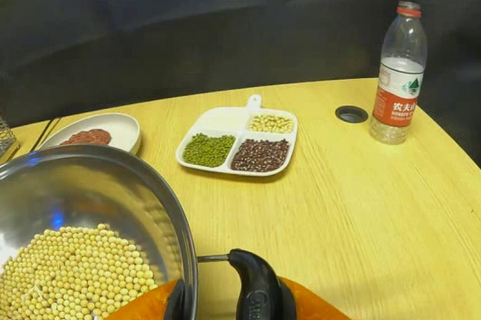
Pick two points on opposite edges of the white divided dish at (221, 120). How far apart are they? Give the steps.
Real size ~ 16.2 cm
Edge pixels: (190, 127), (295, 140)
Size in pixels = sqrt((295 - 190)**2 + (140 - 127)**2) = 106 px
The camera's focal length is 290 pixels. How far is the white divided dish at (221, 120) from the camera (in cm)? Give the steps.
Distance = focal length * real size / size in pixels = 290 * 16.2 / 106 = 44.3 cm
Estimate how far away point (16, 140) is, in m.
0.512
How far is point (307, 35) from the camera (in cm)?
52.1
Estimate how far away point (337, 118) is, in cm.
45.7
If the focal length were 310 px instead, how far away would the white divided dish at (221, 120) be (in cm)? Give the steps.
Distance = focal length * real size / size in pixels = 310 * 16.2 / 106 = 47.4 cm
